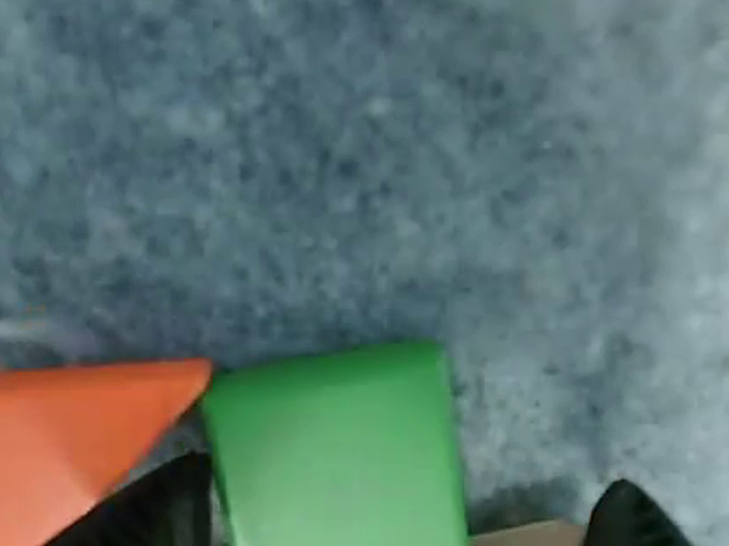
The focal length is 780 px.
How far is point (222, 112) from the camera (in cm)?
10.6
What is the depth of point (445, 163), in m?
0.109
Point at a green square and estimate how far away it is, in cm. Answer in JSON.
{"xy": [335, 447], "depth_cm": 11.3}
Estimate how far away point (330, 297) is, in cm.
11.4
